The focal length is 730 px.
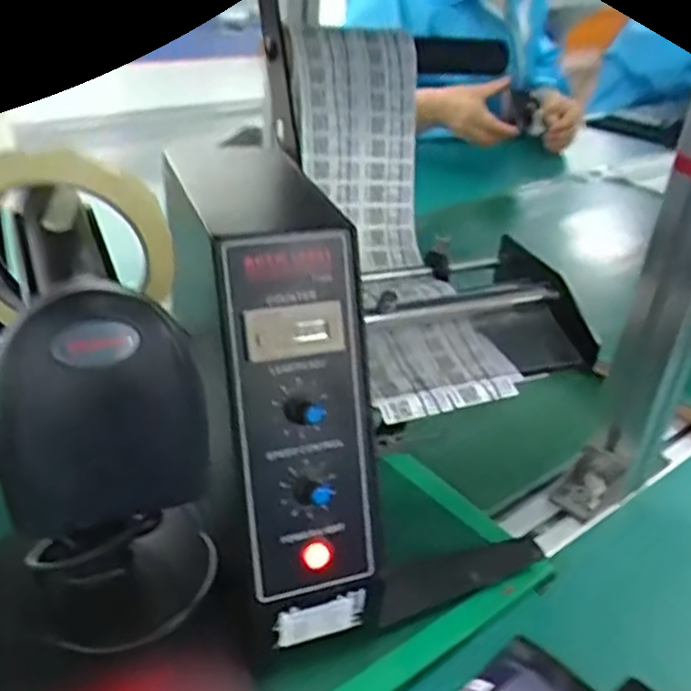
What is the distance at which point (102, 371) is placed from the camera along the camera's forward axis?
229mm

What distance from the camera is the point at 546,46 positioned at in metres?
1.360

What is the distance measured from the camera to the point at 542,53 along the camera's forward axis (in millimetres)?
1367

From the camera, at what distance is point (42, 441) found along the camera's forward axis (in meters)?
0.228

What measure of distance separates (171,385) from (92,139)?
1.161 metres

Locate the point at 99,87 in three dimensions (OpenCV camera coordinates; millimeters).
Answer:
(-433, -454, 1293)

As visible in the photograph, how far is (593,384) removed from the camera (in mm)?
555

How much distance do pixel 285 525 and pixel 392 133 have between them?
0.248 m

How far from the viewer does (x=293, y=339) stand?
0.347 m

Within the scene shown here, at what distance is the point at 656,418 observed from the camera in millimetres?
507

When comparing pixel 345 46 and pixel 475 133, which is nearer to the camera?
pixel 345 46

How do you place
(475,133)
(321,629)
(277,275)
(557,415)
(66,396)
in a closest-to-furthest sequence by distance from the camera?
(66,396), (277,275), (321,629), (557,415), (475,133)

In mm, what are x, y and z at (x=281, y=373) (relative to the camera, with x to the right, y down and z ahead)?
(-31, 13, 350)

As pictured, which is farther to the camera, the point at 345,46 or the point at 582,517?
the point at 582,517

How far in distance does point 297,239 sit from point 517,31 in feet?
3.791

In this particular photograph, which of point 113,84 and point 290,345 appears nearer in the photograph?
point 290,345

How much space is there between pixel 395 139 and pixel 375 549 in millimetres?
249

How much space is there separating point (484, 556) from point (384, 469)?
109 millimetres

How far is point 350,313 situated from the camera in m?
0.360

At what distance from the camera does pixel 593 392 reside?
21.97 inches

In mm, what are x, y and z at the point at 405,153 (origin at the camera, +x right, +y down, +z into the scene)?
(38, -122, 468)

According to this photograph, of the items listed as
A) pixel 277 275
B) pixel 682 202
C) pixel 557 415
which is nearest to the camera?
pixel 277 275

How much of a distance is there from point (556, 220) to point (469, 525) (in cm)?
108.4
